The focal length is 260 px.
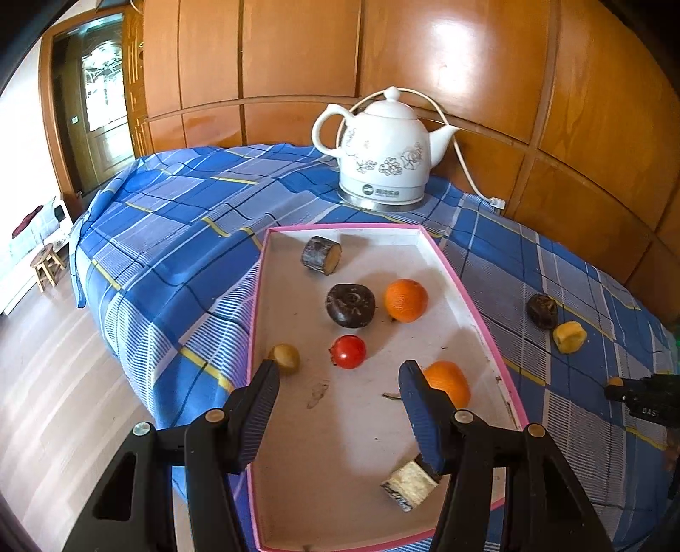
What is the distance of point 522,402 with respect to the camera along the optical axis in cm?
17.7

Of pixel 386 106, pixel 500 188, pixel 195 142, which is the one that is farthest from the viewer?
pixel 195 142

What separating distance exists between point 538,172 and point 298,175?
0.475 meters

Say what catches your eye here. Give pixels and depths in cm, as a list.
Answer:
- tomato (348,351): 18.5 cm
- pink-rimmed tray (397,347): 21.5 cm

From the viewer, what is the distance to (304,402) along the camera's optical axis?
0.177 m

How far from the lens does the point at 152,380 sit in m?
0.172

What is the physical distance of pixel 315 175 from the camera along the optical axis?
1.504 ft

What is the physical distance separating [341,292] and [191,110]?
3.228 ft

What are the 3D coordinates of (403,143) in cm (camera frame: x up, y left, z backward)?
(21.6, -9.2, -31.6)

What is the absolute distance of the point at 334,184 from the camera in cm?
44.3

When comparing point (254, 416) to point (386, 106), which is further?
point (386, 106)

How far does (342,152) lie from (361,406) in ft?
1.175

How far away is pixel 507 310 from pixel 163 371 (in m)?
0.354

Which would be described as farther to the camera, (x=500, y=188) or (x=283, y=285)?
(x=500, y=188)

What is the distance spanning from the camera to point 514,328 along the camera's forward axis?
238 mm

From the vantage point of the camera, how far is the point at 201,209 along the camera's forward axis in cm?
38.6

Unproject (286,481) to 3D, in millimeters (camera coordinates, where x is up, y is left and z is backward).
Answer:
(-120, 33, -136)

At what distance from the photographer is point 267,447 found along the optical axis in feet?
0.496
